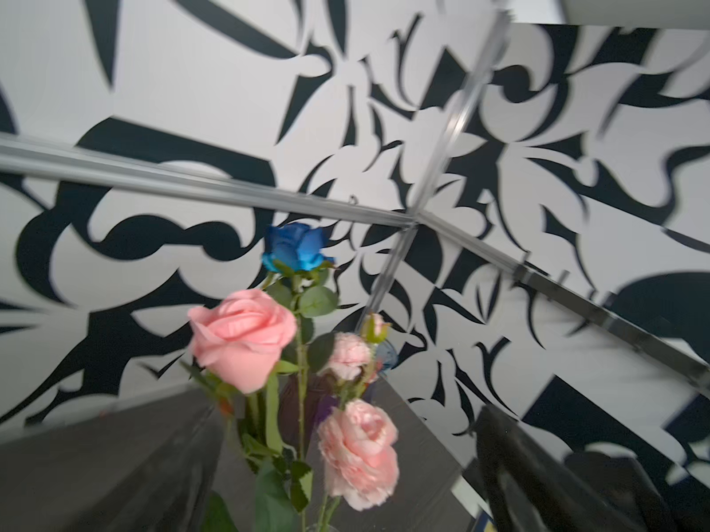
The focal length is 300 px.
Please tell me the depth of the spot at pixel (116,210) as seen from the camera. Answer in meters. Reply in plain English.
It's about 0.412 m away.
Could you estimate how far the spot at pixel (155,412) is from the camera, in meters? Reply in plain English.
Roughly 0.549 m.
Tell me if the spot at pixel (483,150) is beyond 0.6 m from the camera. (Y/N)
Y
Say the depth of the spot at pixel (45,272). Answer in meters. Reply in plain English.
It's roughly 0.394 m from the lens.
In this picture, how far from the camera is the spot at pixel (620,247), in meters? Reply in plain English.
0.600 m from the camera.
Where along the depth axis is the spot at pixel (438,31), counting from the camera, in meters? Reply in plain English.
0.625 m or so.
